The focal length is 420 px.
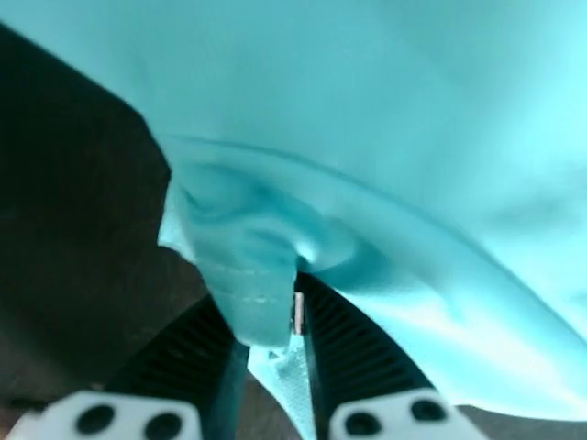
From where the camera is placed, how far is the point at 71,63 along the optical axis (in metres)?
0.10

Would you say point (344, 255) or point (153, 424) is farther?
point (344, 255)

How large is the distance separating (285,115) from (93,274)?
0.312ft

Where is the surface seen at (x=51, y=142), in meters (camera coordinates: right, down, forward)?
(-0.064, -0.019, 0.113)

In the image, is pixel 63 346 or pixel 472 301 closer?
pixel 472 301

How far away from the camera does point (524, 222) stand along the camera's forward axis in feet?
0.33

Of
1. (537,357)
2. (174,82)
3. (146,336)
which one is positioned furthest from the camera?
(146,336)

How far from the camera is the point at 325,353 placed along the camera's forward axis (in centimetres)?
9.3

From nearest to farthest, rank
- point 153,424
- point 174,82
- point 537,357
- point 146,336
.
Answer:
point 153,424, point 174,82, point 537,357, point 146,336

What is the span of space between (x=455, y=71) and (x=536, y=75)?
15 mm

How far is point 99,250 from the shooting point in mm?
138

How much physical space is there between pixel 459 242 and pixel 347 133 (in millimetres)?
42

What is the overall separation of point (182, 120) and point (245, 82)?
0.062 feet

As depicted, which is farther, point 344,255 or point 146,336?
point 146,336

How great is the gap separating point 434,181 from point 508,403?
8.7 centimetres

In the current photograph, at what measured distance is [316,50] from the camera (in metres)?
0.09

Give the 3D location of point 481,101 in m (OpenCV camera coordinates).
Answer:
(0.040, -0.023, 0.088)

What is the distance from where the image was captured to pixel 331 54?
0.09 metres

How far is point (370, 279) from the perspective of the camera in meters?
0.12

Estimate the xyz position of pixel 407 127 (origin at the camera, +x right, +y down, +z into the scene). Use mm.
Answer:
(27, -19, 94)

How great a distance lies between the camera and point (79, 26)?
0.09 meters

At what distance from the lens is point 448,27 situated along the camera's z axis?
0.264 ft

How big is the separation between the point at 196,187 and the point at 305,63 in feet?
0.14
